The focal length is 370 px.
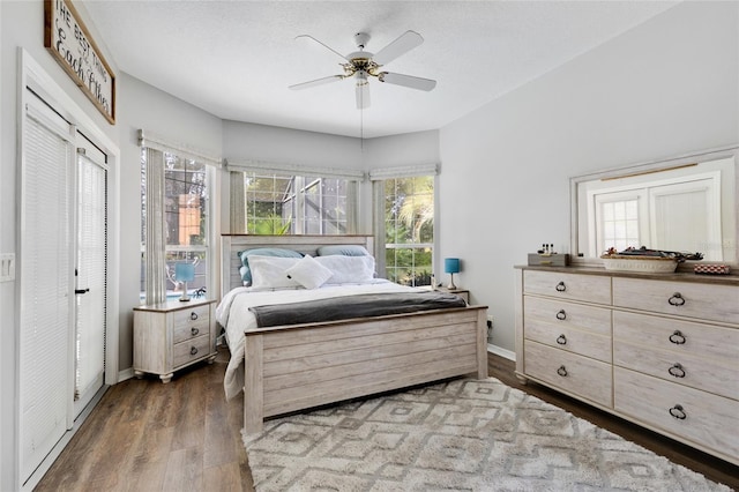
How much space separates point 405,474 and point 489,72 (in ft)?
10.3

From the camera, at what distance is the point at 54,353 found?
2.04 meters

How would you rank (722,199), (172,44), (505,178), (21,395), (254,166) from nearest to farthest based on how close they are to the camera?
(21,395) → (722,199) → (172,44) → (505,178) → (254,166)

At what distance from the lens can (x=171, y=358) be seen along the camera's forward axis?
3.11 metres

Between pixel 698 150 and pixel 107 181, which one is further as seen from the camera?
pixel 107 181

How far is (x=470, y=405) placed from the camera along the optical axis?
256 centimetres

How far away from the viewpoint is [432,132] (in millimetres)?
4797

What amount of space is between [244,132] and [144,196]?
148 cm

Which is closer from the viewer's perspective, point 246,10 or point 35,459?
point 35,459

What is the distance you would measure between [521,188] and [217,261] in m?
3.34

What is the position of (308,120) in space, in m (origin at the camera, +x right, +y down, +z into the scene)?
(-0.73, -1.51, 4.44)

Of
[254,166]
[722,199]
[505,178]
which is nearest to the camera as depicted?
[722,199]

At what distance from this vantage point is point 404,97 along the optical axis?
3773mm

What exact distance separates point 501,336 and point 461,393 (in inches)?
52.4

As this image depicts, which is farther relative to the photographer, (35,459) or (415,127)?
(415,127)

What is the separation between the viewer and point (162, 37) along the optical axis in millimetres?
2670

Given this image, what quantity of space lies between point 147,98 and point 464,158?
132 inches

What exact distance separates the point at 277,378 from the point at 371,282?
1.95 meters

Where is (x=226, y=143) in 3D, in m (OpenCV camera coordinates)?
(-1.70, -1.22, 4.40)

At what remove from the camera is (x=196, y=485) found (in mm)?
1761

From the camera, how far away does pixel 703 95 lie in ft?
7.40

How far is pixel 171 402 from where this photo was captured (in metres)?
2.71

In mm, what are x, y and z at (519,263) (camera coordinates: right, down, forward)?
(1459, 175, 3596)
